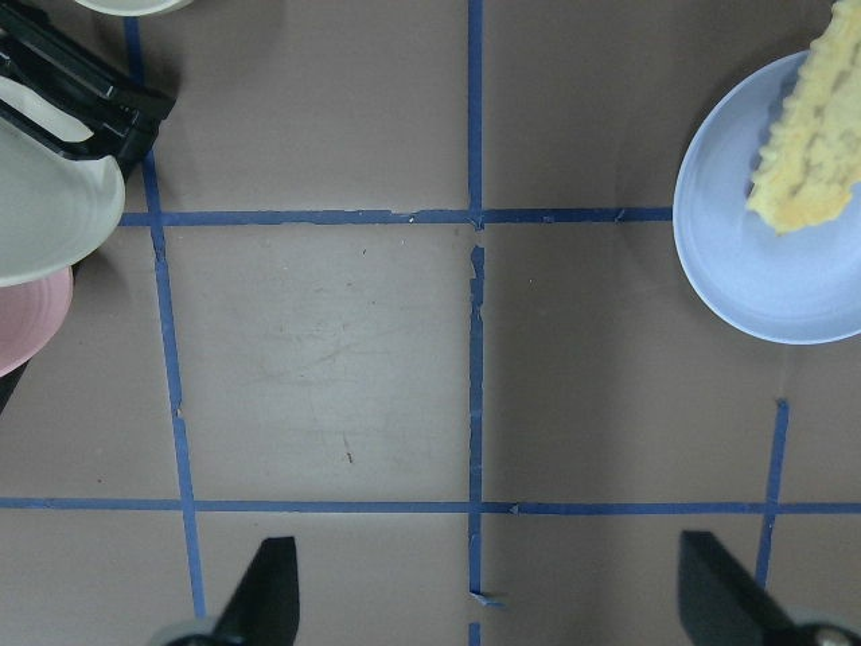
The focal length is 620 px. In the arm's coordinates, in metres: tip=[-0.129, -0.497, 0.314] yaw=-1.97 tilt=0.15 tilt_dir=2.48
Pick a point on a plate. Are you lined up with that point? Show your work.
Plate: pixel (767, 263)
Where the gripper would land: (465, 295)
Offset right in the picture ≈ 0.223 m
Offset up in the picture ≈ 0.025 m
Picture right, in the arm's axes = (cos(yaw), sin(yaw)) = (cos(-1.97), sin(-1.97)) = (-0.389, -0.921)
Picture up, in the arm's axes = (-sin(yaw), cos(yaw)) = (0.921, -0.389)
Move = offset right × picture right + offset up × picture up = 0.223 × (-0.389, -0.921) + 0.025 × (0.921, -0.389) = (-0.064, -0.215) m
Goal = tip + move = (-0.129, -0.497) + (-0.064, -0.215) = (-0.193, -0.712) m
Length of the move = √((-0.064)² + (-0.215)²) = 0.224 m
Lined up (within 0.02 m)? 0.224 ≥ 0.02, so no
